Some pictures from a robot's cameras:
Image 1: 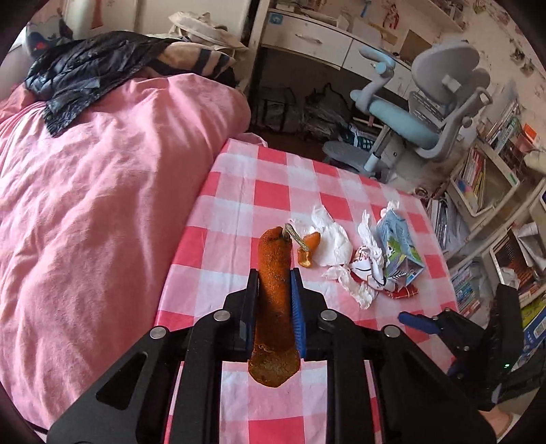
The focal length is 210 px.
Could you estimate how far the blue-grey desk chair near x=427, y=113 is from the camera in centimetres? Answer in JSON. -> {"estimate_cm": 52.0}
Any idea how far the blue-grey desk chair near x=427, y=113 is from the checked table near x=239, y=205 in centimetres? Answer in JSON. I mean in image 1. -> {"estimate_cm": 74.1}
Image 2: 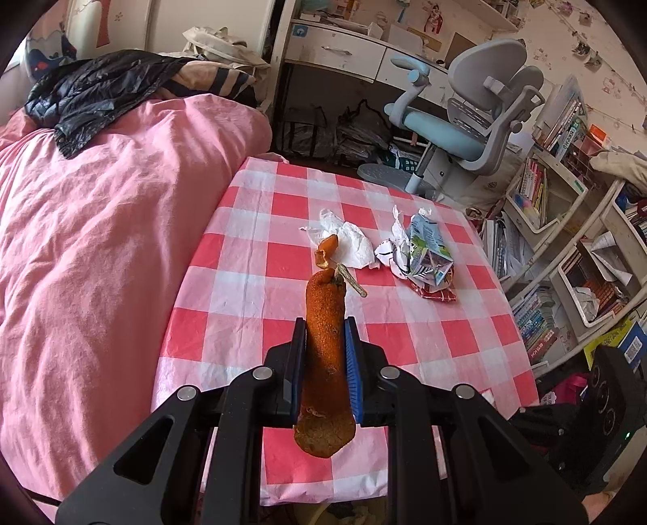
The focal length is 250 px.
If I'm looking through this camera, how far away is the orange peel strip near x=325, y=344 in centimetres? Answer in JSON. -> {"estimate_cm": 10.5}
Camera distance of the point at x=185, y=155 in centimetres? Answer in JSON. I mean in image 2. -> {"estimate_cm": 32.1}
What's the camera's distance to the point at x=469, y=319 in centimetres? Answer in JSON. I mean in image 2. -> {"estimate_cm": 31.3}
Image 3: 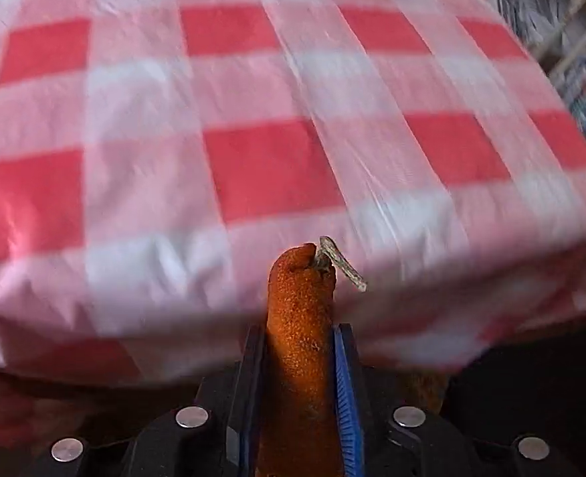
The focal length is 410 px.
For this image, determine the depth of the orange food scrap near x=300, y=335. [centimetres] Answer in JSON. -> {"estimate_cm": 11.1}
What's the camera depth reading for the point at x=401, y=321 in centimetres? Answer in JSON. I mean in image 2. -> {"estimate_cm": 28.4}
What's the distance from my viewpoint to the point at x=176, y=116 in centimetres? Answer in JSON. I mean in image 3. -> {"estimate_cm": 18.6}
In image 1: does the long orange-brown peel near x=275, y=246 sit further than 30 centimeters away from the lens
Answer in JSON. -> {"estimate": false}
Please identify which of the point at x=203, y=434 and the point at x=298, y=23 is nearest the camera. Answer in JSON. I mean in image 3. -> {"estimate": "point at x=203, y=434"}
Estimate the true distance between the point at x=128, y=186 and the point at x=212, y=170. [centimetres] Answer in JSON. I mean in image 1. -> {"estimate_cm": 14.4}
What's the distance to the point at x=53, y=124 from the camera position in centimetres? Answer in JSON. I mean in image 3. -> {"estimate_cm": 16.9}
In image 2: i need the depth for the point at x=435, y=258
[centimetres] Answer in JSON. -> {"estimate_cm": 28.1}
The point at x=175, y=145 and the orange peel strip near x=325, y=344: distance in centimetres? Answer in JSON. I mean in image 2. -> {"estimate_cm": 39.2}
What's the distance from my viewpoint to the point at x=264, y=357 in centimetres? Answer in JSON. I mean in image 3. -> {"estimate_cm": 10.7}
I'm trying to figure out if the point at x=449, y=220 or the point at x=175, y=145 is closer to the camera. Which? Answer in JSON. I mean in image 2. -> {"estimate": "point at x=175, y=145"}
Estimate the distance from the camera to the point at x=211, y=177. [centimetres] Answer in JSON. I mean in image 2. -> {"estimate_cm": 34.4}
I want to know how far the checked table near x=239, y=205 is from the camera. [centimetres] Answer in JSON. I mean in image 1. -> {"estimate_cm": 29.2}
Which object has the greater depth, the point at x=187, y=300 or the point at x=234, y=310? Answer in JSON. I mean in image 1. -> {"estimate": "point at x=187, y=300"}
